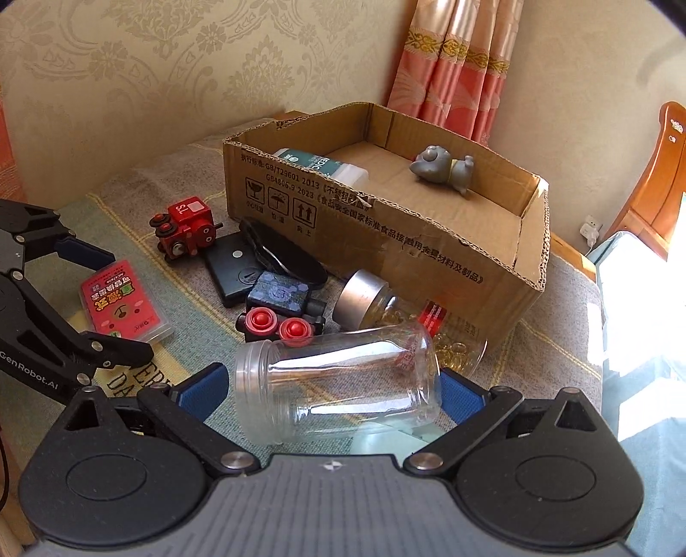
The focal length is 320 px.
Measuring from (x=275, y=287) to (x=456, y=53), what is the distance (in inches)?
31.50

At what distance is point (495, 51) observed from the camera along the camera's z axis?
0.673m

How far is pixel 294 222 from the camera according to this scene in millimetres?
234

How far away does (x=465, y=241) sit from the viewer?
169 millimetres

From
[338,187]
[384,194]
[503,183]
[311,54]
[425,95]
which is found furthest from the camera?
[425,95]

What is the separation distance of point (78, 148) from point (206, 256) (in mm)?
228

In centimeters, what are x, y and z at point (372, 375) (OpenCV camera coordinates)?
(1.6, 3.1, 11.8)

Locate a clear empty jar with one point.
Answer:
(338, 381)

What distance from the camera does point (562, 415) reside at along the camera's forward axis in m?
0.069

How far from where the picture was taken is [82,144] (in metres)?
0.245

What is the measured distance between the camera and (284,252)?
230 millimetres

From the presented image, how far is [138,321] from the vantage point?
185 millimetres

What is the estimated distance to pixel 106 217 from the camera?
259 millimetres

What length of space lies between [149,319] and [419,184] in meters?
0.306

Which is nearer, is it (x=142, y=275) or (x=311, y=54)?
(x=142, y=275)

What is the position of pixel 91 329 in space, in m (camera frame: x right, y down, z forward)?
(-0.169, 0.025, 0.180)

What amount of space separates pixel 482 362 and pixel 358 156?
0.279 meters

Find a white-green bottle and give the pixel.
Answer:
[322, 165]

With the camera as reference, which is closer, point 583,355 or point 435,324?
point 435,324
